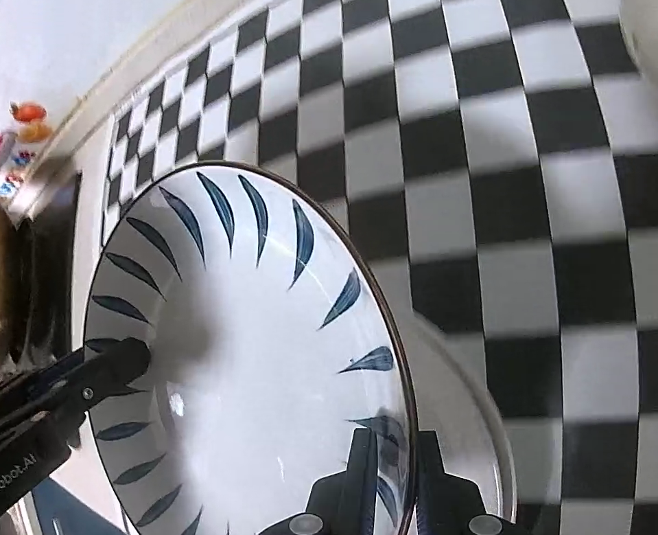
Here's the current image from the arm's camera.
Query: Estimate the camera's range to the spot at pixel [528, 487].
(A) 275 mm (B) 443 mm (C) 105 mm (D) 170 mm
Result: D
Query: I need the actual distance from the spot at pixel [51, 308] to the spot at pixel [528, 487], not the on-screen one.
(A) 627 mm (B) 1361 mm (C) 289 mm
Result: A
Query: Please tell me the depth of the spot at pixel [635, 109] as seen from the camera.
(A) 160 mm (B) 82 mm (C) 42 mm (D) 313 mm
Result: A
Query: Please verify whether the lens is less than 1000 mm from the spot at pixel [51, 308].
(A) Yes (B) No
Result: A
